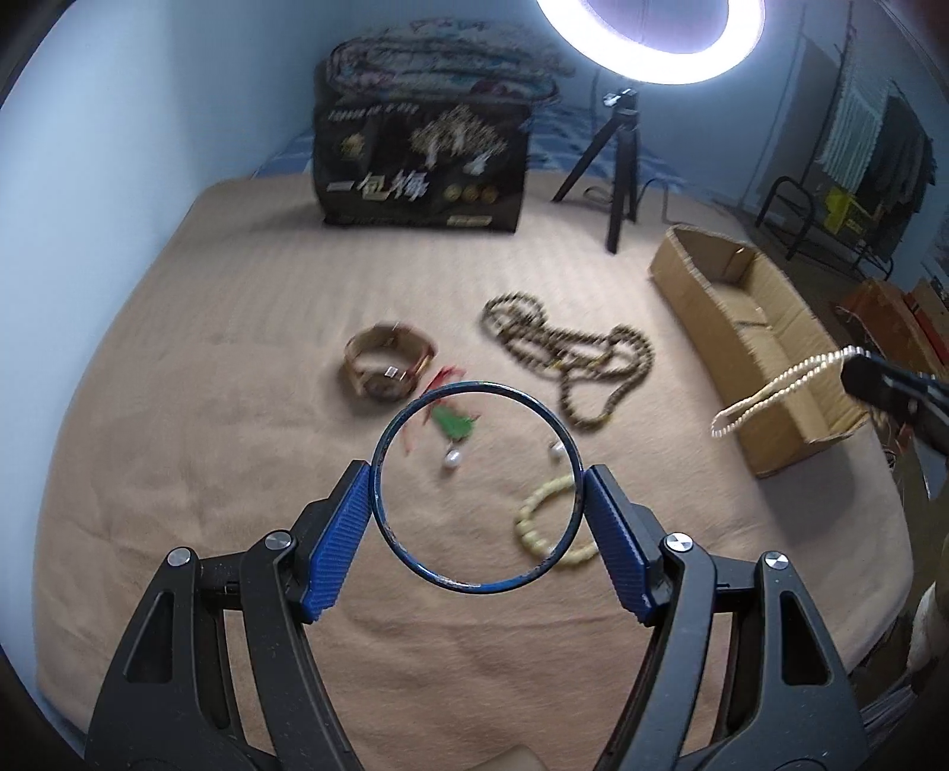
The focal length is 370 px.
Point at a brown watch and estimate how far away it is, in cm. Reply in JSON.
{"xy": [387, 381], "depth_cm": 23.7}
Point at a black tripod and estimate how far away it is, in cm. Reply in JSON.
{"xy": [624, 121], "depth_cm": 32.7}
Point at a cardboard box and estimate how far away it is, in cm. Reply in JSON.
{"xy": [739, 309], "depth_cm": 34.9}
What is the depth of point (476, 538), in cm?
19.4
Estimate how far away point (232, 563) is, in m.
0.064
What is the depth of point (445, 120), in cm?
30.7
